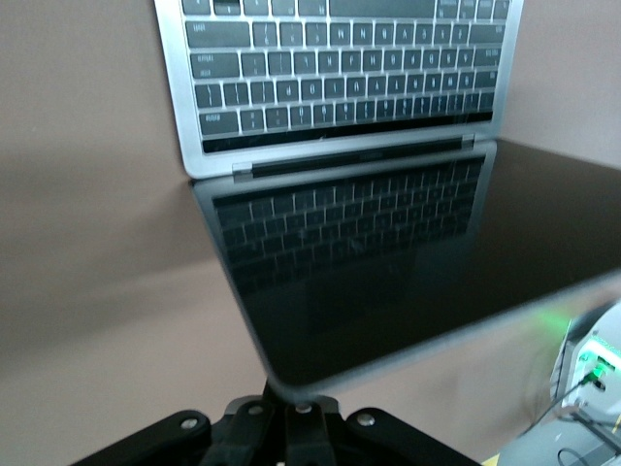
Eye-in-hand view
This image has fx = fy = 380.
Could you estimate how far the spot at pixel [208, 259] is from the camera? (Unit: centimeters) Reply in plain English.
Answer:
The depth is 31 cm.
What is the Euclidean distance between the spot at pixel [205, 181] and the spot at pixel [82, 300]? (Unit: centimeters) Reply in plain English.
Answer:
About 13 cm apart.
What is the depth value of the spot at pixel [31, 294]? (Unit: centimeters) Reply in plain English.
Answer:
It's roughly 26 cm from the lens.
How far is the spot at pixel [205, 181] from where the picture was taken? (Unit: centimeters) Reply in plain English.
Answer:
27 cm or so.
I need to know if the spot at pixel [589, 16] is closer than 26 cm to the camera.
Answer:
no
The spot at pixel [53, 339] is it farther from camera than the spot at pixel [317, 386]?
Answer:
yes
